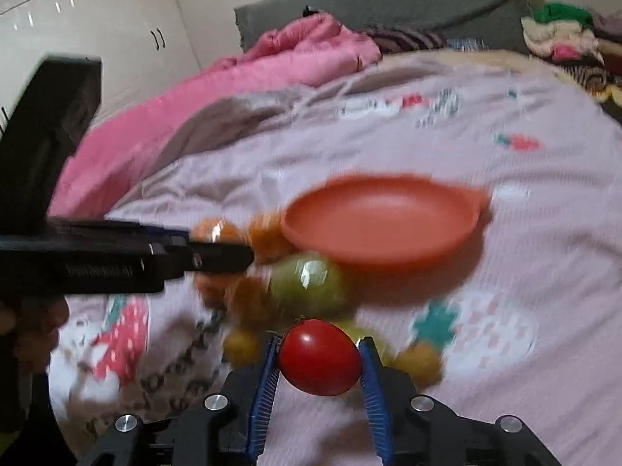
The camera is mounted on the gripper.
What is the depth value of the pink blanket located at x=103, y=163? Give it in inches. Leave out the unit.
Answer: 16.3
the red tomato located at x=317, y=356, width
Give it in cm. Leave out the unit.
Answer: 3.2
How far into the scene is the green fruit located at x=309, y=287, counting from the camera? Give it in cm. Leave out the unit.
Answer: 18.0
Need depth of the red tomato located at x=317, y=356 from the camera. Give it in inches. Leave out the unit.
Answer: 4.1
